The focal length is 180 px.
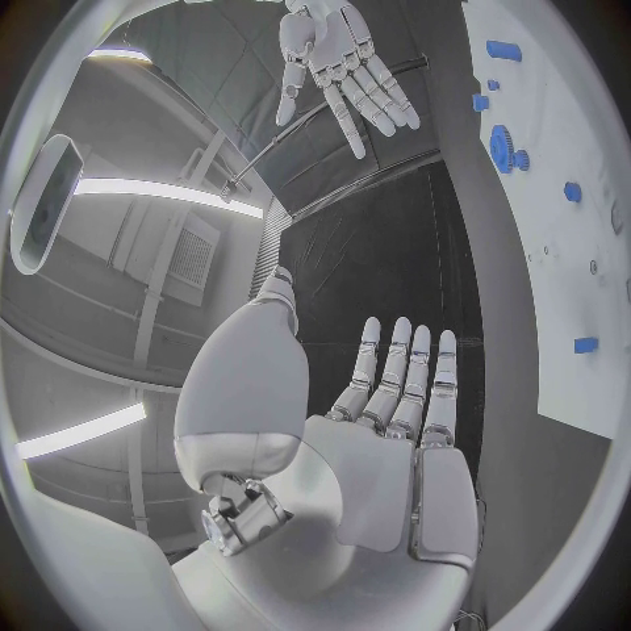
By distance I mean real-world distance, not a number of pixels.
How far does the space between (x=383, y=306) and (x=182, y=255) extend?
7.241ft

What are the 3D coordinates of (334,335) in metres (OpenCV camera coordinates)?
(0.094, 0.087, 0.991)

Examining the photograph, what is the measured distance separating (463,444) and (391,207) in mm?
980

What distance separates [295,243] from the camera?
1.325 meters

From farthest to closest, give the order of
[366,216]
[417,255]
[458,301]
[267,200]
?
1. [267,200]
2. [366,216]
3. [417,255]
4. [458,301]

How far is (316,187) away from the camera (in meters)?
1.187

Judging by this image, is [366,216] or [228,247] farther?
[228,247]

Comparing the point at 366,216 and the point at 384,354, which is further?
the point at 366,216

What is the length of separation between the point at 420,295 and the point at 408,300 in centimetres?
5.9

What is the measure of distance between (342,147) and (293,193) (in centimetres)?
48.1

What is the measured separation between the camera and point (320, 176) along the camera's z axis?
3.672 ft

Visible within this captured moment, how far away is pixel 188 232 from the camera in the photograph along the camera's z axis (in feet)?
5.748

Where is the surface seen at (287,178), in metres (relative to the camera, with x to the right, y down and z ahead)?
(-0.225, -0.819, 1.167)

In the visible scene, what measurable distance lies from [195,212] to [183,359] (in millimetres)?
1477

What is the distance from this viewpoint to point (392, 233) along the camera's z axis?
0.843 m

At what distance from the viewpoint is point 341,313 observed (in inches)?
38.64

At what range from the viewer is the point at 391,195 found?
34.36 inches

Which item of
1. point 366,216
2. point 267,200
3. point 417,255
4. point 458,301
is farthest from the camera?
point 267,200

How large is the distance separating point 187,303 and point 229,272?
62.7cm

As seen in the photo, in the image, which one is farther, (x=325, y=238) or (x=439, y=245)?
(x=325, y=238)

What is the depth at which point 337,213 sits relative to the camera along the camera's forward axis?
43.34 inches

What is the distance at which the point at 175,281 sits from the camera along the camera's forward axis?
5.624ft

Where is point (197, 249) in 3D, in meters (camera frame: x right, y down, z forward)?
(-1.497, -0.673, 1.891)
